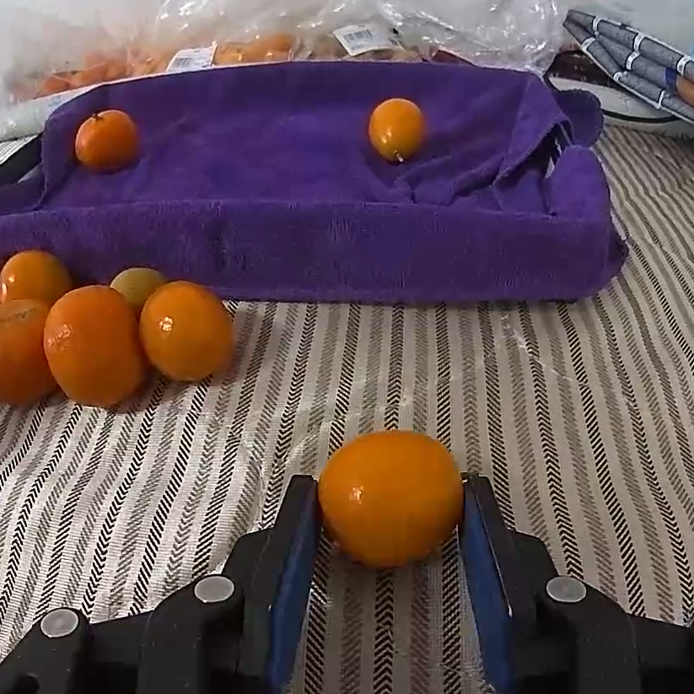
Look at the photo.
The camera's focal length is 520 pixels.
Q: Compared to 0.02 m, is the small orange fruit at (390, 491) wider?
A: Yes.
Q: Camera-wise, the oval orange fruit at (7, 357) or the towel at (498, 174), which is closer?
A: The oval orange fruit.
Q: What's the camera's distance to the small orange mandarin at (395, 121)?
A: About 0.252 m.
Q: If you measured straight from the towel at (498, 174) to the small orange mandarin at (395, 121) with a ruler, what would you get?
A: About 0.061 m.
